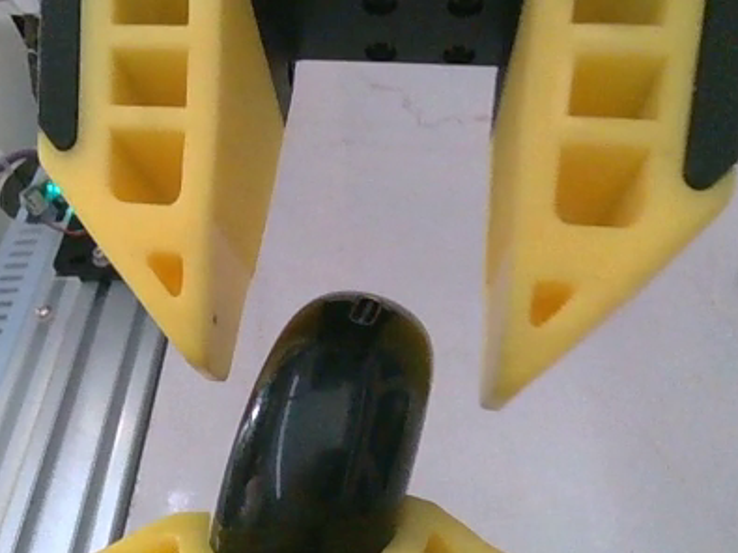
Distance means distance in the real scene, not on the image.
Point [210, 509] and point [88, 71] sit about 0.290 meters from each other.
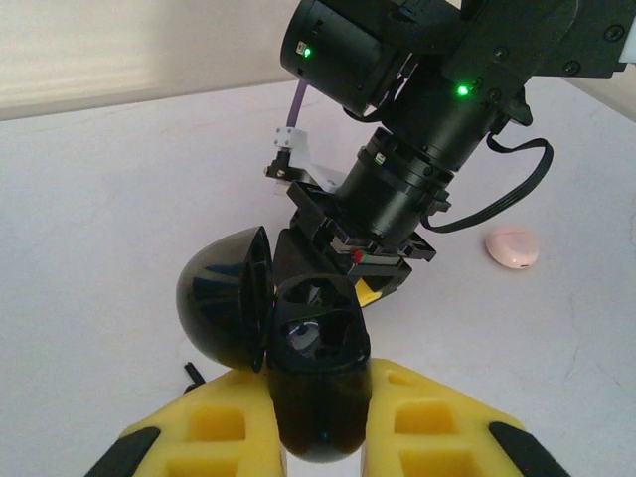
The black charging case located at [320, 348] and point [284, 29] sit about 0.560 meters from each other.
